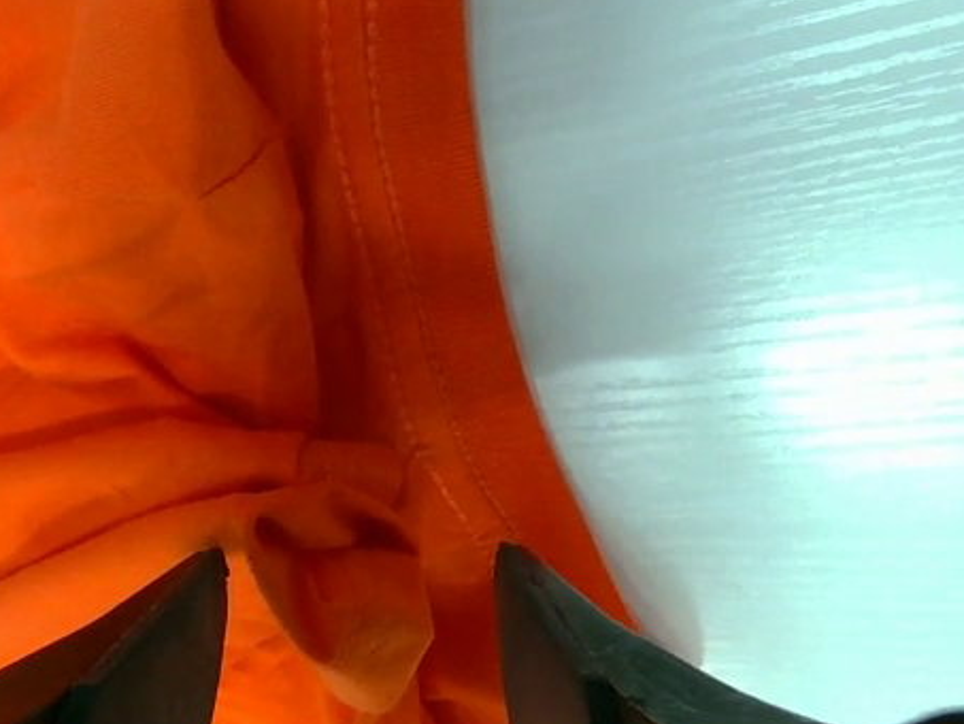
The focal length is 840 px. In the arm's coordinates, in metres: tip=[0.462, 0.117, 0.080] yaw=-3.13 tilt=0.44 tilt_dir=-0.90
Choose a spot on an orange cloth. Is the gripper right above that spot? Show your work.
Orange cloth: pixel (98, 267)
Where the gripper would land: (390, 503)
Error right in the picture ≈ -0.051 m
Error up in the picture ≈ 0.047 m
Picture right, in the arm's axes = (cos(yaw), sin(yaw)) = (cos(-3.13), sin(-3.13)) = (-1.000, -0.012)
Picture up, in the arm's axes = (-sin(yaw), cos(yaw)) = (0.012, -1.000)
Move = error right * picture right + error up * picture up = -0.051 * (-1.000, -0.012) + 0.047 * (0.012, -1.000) = (0.052, -0.046) m
Target = tip + move = (0.462, 0.117) + (0.052, -0.046) = (0.514, 0.071) m
Length of the move = sqrt(0.052^2 + (-0.046)^2) = 0.069 m
Lined up (within 0.02 m)? 0.069 >= 0.02, so no
